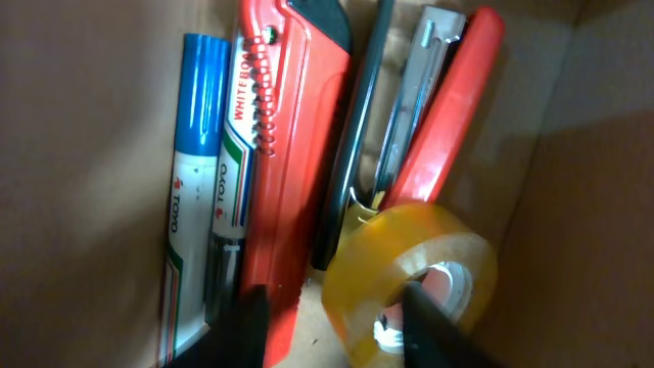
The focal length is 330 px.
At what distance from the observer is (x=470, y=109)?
10.4 cm

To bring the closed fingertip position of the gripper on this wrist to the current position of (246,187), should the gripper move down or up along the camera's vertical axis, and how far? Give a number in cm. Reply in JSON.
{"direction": "up", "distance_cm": 3.3}

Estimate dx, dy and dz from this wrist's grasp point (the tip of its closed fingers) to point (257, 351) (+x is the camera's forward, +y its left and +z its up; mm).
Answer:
(-12, 17, -9)

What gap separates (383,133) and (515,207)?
62 millimetres

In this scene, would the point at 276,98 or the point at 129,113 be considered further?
the point at 129,113

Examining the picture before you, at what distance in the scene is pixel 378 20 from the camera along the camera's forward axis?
0.338ft

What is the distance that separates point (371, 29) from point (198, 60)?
0.06 metres

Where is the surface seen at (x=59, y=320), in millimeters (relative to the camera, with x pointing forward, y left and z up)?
(139, 114, -58)

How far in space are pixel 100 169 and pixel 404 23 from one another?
4.92 inches

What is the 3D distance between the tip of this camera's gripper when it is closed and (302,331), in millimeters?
56

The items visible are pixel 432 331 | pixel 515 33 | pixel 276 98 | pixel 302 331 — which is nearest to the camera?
pixel 432 331

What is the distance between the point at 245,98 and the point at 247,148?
0.58 inches

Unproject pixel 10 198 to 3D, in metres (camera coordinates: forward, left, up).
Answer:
(0.129, 0.125, -0.006)

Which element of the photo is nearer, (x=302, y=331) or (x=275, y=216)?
(x=275, y=216)

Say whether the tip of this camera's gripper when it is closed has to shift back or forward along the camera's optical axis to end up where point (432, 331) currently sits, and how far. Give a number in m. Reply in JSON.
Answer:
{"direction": "back", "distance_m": 0.029}

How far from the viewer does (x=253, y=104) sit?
98 mm

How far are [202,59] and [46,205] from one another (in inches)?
3.62

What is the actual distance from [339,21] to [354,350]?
96 millimetres

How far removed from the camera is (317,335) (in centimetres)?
14.2

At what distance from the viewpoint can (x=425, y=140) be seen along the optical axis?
0.10m

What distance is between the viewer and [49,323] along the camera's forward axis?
139 mm

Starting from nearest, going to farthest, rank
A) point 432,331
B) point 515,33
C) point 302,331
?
point 432,331
point 515,33
point 302,331

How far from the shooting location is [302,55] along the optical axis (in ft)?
0.31

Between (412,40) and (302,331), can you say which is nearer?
(412,40)

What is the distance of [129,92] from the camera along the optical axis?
0.396ft

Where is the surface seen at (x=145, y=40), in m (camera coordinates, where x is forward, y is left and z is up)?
(0.117, 0.065, 0.051)

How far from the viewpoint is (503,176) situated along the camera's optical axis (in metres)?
0.13
